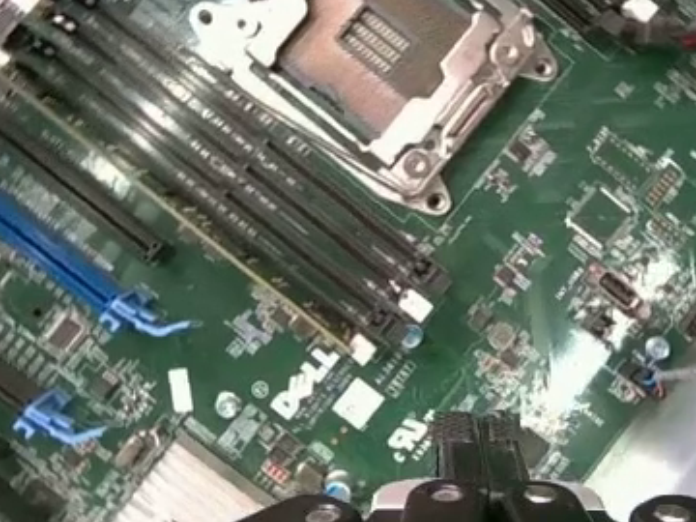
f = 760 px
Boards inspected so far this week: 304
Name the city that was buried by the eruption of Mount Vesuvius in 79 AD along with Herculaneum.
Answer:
Pompeii was buried along with Herculaneum in that eruption.
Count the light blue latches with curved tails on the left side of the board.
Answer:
Two latches
The empty CPU socket at (370,35) — depth? (Unit: cm)
Answer:
24.2
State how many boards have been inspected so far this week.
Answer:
So far this week, 304 boards have been inspected.
Find the depth of the point at (184,53). (Unit: cm)
Answer:
24.7
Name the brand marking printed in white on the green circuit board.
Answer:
DELL
Please estimate how far the empty CPU socket at (370,35) lies from the point at (184,53). (Unit: cm)
Answer:
5.9
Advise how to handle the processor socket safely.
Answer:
Avoid touching its contacts
